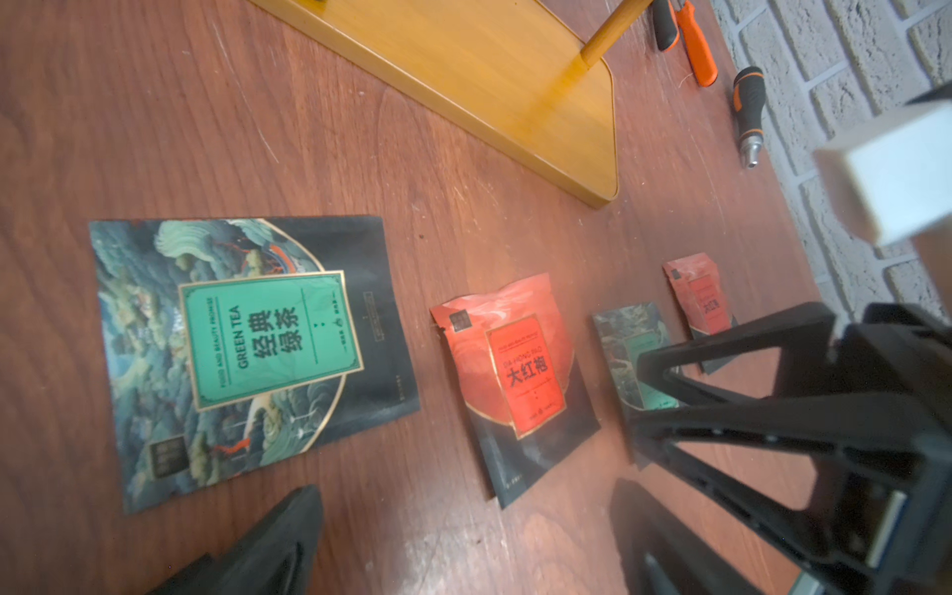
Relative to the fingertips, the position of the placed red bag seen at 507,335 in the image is higher.
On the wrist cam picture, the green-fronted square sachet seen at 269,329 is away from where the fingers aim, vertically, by 3 centimeters up.
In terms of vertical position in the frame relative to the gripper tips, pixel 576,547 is further down.
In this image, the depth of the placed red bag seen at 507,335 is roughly 17 centimeters.
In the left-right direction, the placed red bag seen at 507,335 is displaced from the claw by 2 centimeters to the right.
